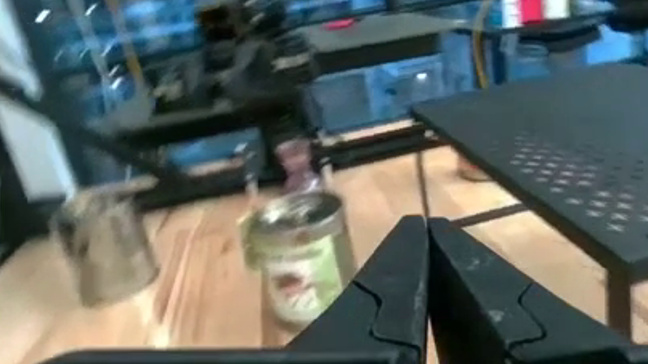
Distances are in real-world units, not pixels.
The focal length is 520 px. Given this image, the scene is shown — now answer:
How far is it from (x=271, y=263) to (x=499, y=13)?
231.2 cm

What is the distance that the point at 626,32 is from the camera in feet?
8.94

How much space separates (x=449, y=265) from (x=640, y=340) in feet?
1.04

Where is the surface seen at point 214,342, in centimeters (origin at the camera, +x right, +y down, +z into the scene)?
(-8.6, 12.7, 43.7)

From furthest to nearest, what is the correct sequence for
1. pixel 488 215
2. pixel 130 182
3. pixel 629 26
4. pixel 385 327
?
pixel 629 26 > pixel 130 182 > pixel 488 215 > pixel 385 327

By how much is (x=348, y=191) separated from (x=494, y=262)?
0.59 meters

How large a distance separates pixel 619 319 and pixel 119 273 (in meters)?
0.45

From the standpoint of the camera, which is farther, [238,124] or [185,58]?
[238,124]

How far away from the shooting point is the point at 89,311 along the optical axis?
0.53m

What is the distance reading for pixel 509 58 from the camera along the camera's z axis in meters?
3.12

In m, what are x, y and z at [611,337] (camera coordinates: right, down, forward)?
(0.033, 0.018, 0.058)

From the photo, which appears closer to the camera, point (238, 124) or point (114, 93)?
point (238, 124)

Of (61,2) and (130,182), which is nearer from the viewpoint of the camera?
(130,182)

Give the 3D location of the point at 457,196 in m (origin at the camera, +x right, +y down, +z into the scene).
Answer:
(0.154, 0.016, 0.586)

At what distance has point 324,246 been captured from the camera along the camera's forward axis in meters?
0.40

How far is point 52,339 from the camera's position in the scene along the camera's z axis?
49.7cm

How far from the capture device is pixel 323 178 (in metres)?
0.73

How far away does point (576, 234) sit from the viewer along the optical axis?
221mm

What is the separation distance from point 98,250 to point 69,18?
9.808 ft

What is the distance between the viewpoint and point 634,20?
8.726 feet

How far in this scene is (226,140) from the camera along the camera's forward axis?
109.0 cm

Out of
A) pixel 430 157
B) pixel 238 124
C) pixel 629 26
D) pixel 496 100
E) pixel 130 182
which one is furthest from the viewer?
pixel 629 26

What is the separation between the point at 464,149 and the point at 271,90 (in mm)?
281
